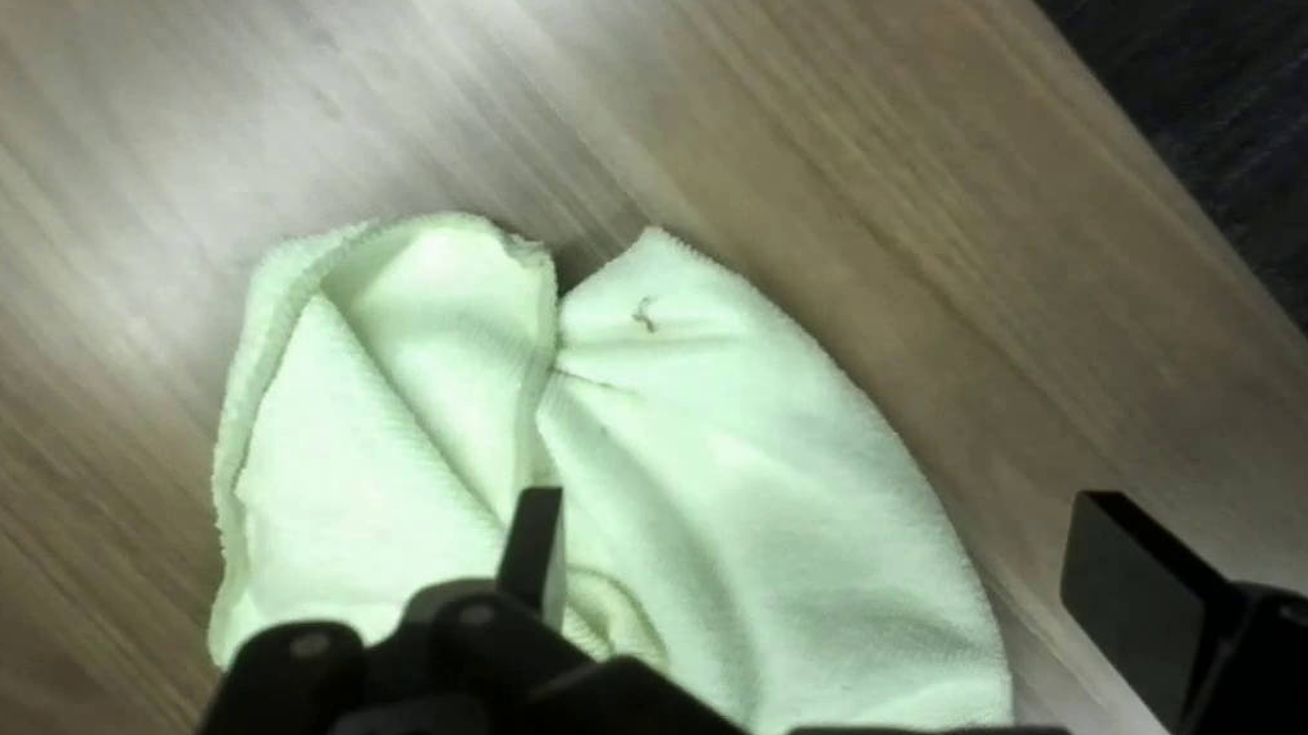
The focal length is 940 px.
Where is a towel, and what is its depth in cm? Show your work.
Pixel: (435, 391)
Opposite edges: (221, 417), (944, 515)
Apparent span = √((944 - 221)² + (515 - 417)²) = 730 px
True span ≈ 20.3 cm
Depth = focal length × true span / apparent span = 940 × 20.3 / 730 = 26.1 cm
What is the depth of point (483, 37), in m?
0.269
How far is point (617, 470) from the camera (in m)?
0.258
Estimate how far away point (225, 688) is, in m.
0.101
